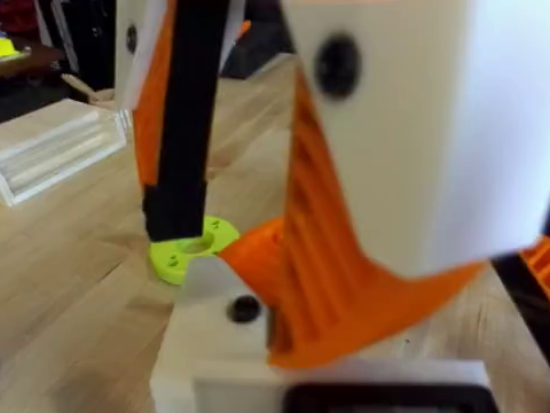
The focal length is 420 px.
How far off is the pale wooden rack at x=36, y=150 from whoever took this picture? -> approximately 21.1 inches
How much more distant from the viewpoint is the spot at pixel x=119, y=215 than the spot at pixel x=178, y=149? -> approximately 14.1 inches
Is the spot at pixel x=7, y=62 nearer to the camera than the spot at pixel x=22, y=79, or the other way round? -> the spot at pixel x=7, y=62
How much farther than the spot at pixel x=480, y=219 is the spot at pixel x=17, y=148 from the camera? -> approximately 18.1 inches
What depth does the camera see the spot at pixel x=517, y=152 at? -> approximately 2.3 inches
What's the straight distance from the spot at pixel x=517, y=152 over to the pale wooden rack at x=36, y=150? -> approximately 23.0 inches
